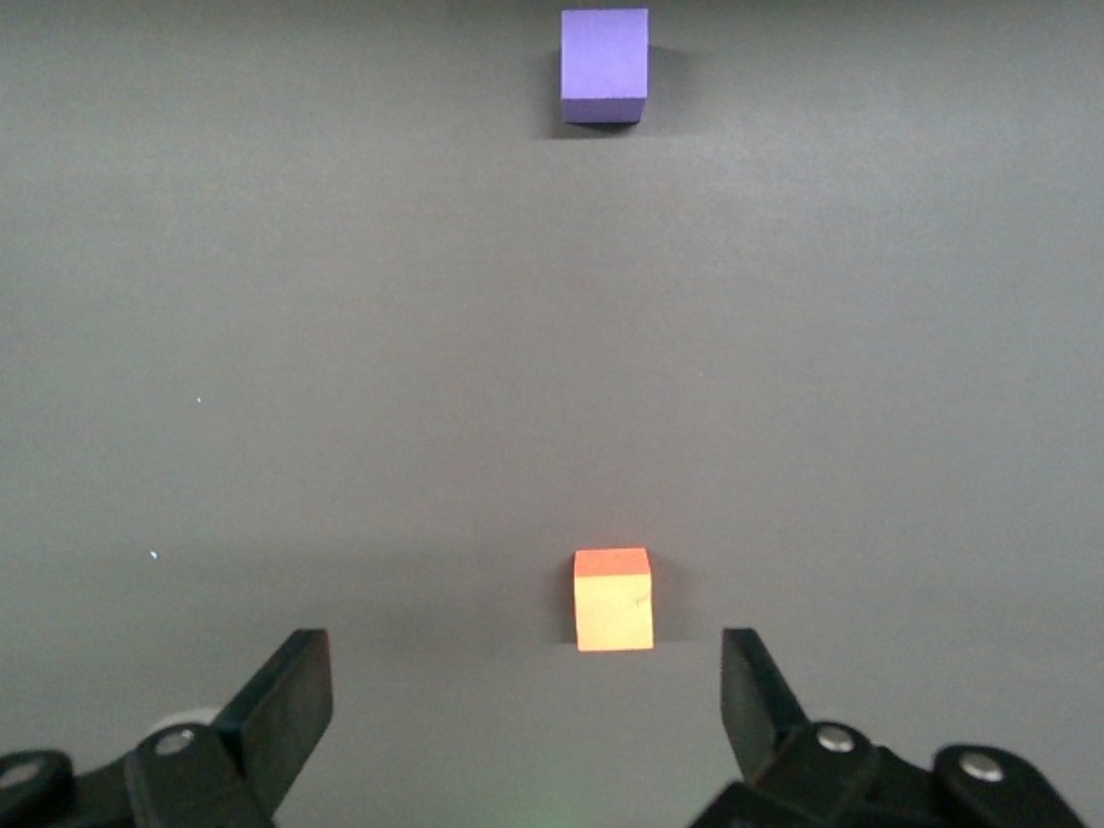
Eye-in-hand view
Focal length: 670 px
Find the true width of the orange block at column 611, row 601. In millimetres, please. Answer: Approximately 63 millimetres.
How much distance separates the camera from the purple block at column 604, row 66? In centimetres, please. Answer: About 47.8 centimetres.
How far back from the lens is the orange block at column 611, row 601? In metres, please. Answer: Approximately 0.534 metres.
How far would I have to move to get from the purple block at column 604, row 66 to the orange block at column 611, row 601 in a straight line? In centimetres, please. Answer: Roughly 40.4 centimetres in a straight line.
